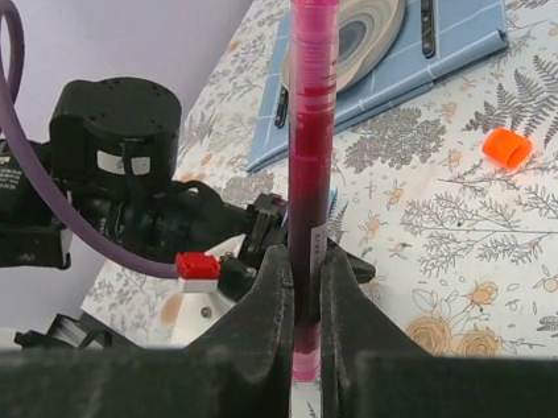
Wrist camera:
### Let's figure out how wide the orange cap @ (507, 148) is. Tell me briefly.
About 33 mm, judging by the image.

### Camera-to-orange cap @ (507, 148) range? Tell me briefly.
Estimated at 405 mm.

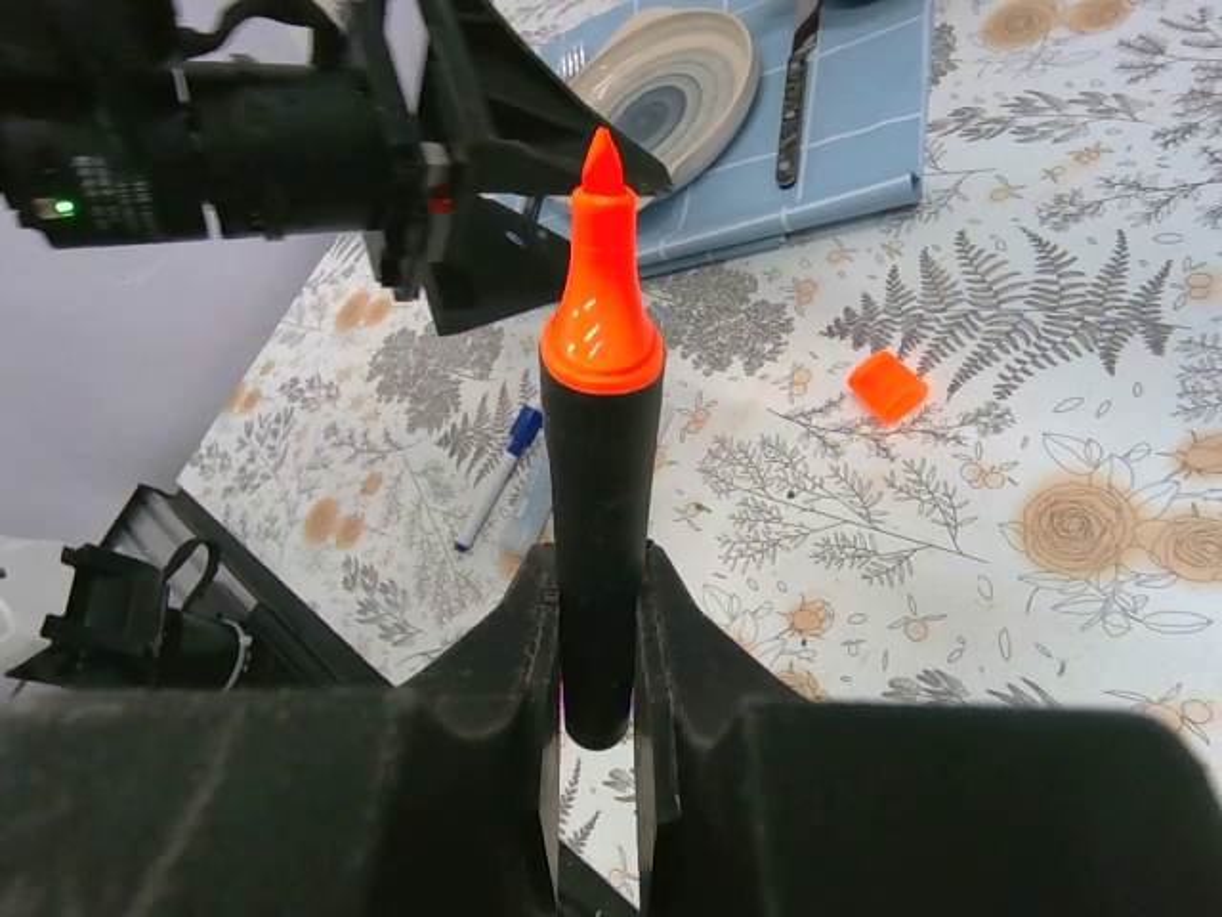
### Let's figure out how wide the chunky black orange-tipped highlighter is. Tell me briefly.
About 15 mm, judging by the image.

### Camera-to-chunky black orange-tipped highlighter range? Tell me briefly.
Estimated at 92 mm.

